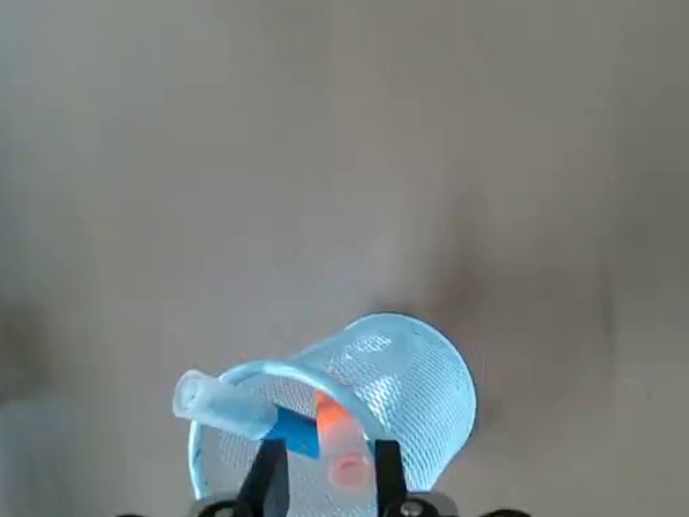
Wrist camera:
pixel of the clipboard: no clipboard visible
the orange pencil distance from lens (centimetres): 17.0
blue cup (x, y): column 392, row 373
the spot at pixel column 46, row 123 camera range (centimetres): 35.7
